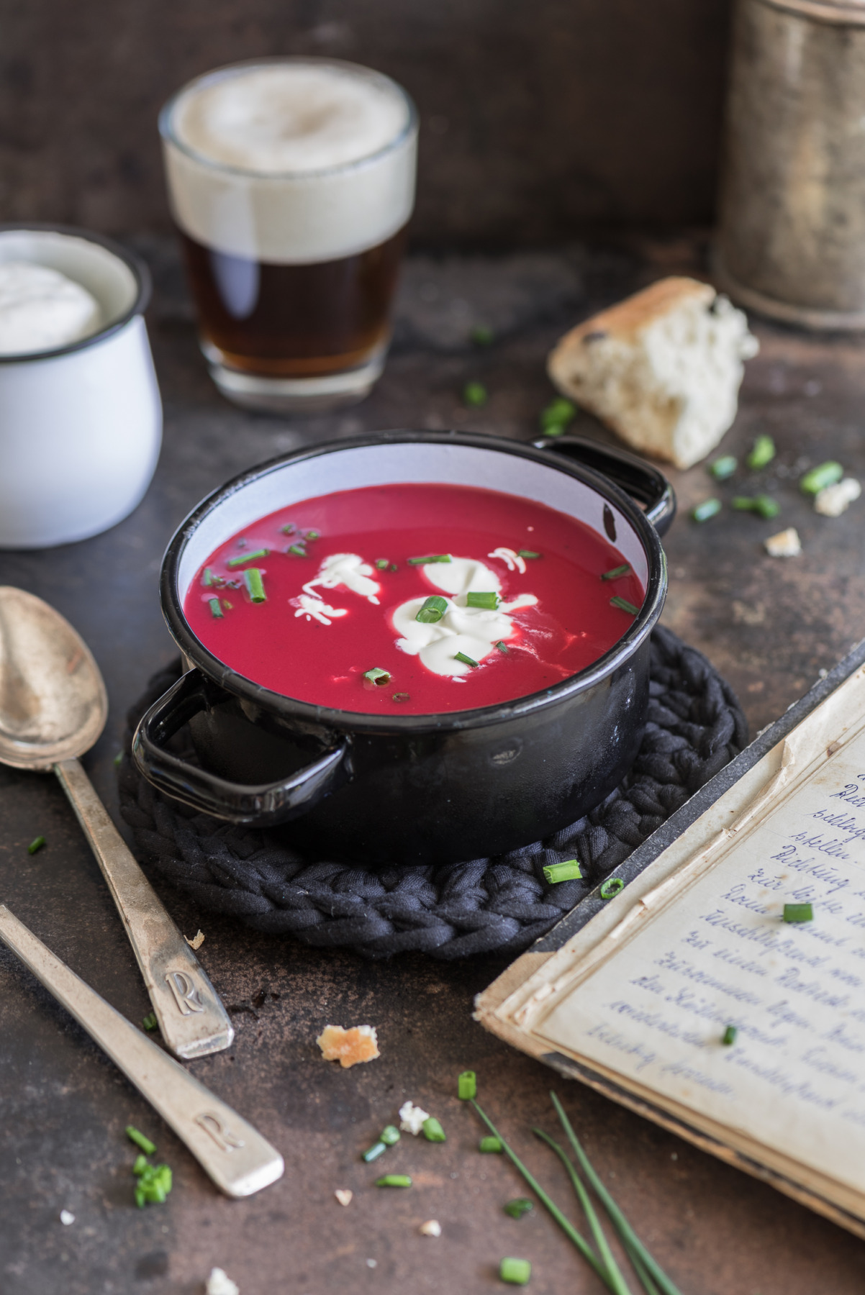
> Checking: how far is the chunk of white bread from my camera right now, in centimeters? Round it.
66 cm
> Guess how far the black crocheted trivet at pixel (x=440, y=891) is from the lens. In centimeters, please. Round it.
48 cm
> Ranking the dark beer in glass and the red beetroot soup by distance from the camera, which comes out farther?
the dark beer in glass
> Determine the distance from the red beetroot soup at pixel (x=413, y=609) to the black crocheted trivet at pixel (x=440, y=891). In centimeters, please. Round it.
7 cm
